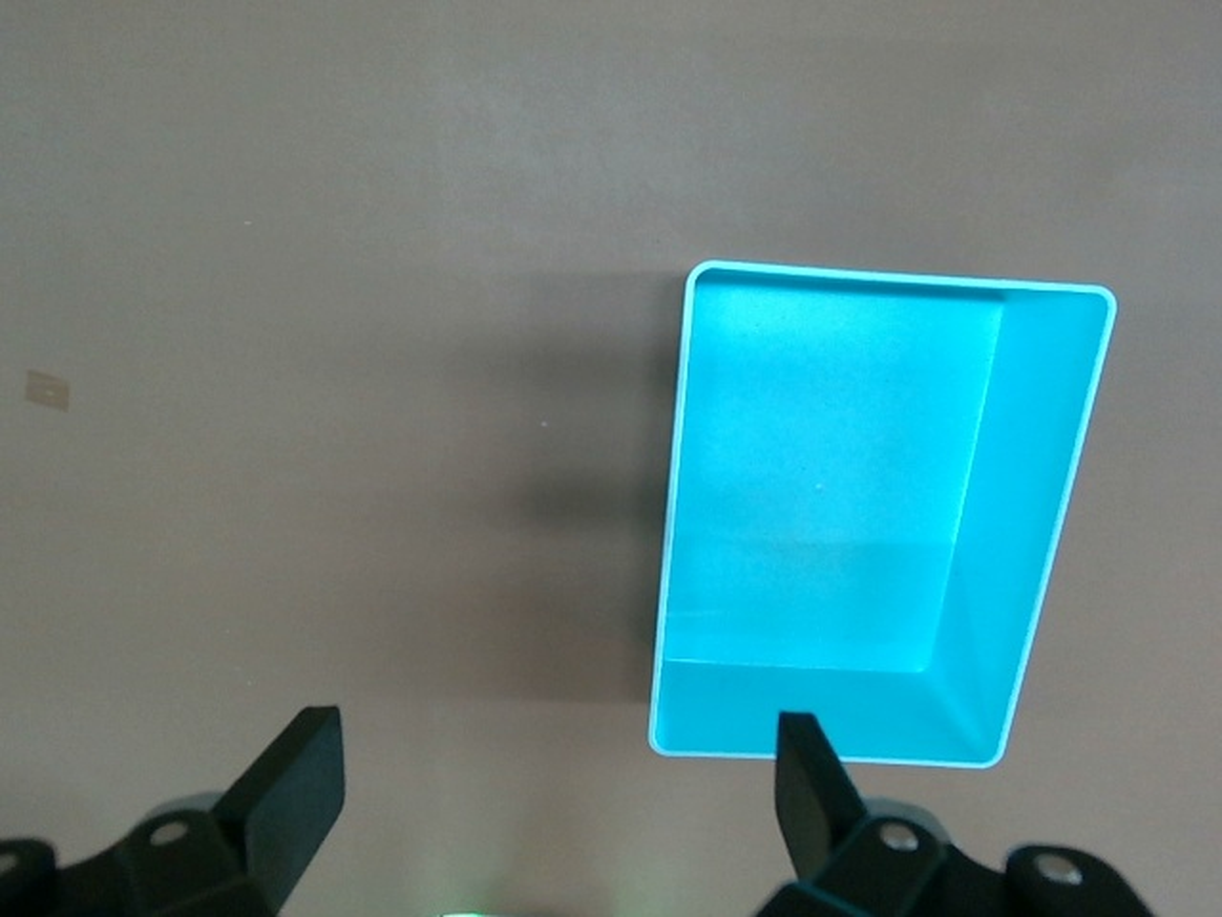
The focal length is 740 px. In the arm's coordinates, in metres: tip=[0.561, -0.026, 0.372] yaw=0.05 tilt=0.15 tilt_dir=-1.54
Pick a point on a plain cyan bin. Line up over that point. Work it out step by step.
Plain cyan bin: at (881, 428)
Where the gripper would land: (595, 408)
Gap right in the picture ≈ 0.204 m
Gap up in the picture ≈ -0.017 m
Picture right, in the arm's axes = (cos(yaw), sin(yaw)) = (cos(0.05), sin(0.05)) = (0.999, 0.050)
Picture up, in the arm's axes = (-sin(yaw), cos(yaw)) = (-0.050, 0.999)
Move = gap right × picture right + gap up × picture up = 0.204 × (0.999, 0.050) + (-0.017) × (-0.050, 0.999) = (0.205, -0.007) m
Target = tip + move = (0.561, -0.026) + (0.205, -0.007) = (0.766, -0.033) m
Distance to move = √(0.205² + (-0.007)²) = 0.205 m
Already lined up (within 0.02 m)? 0.205 ≥ 0.02, so no
